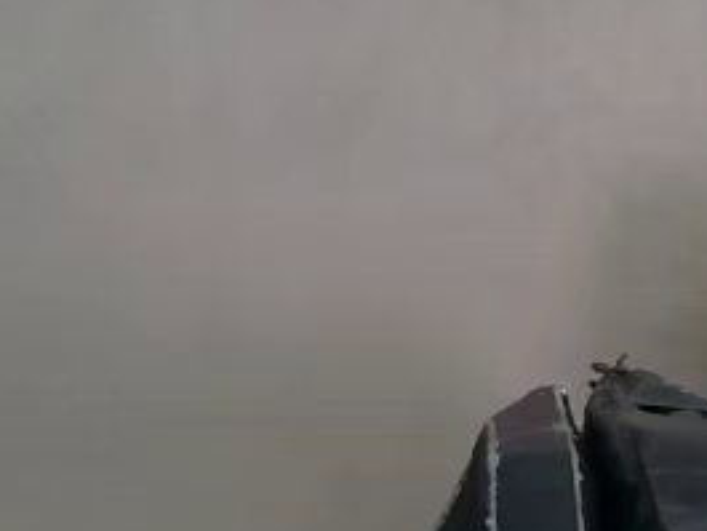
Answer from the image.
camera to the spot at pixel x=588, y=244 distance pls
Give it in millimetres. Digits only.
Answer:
123
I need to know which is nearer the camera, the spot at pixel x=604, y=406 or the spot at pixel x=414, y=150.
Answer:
spot at pixel x=604, y=406
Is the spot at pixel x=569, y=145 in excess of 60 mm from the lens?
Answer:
Yes
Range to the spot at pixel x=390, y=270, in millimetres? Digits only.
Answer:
125
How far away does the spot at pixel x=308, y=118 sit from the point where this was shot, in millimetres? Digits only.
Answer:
140
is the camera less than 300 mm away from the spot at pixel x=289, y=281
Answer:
Yes
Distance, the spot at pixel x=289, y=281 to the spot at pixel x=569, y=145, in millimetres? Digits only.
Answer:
39
